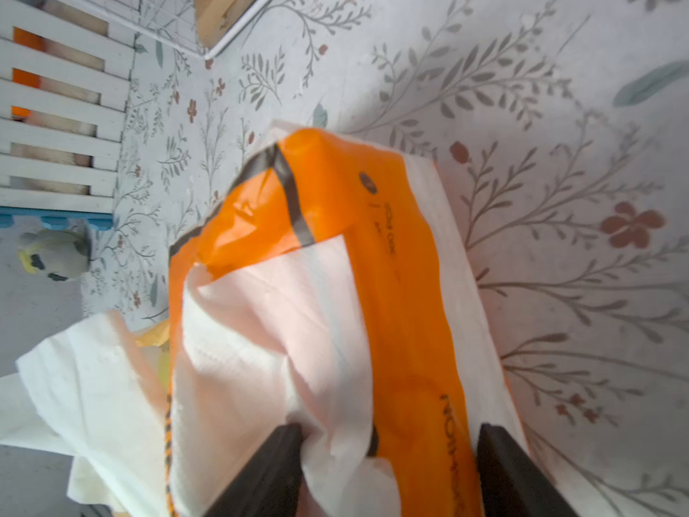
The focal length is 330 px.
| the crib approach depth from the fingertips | 11 in |
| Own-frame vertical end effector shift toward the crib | up |
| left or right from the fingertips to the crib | left |
